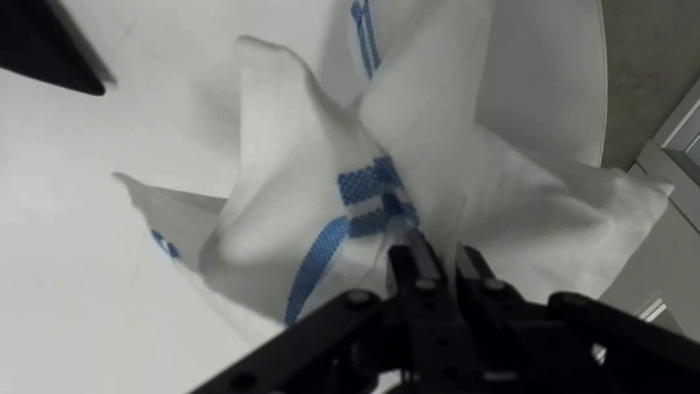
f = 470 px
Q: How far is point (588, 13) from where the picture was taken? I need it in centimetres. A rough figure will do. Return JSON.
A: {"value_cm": 28}
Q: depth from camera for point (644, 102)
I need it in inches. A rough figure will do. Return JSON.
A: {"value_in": 43}
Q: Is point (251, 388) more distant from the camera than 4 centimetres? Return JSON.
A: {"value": true}
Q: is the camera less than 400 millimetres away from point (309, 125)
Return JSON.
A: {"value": true}
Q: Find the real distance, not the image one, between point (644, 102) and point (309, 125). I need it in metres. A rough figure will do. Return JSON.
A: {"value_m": 1.15}
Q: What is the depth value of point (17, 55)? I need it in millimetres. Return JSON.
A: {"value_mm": 276}
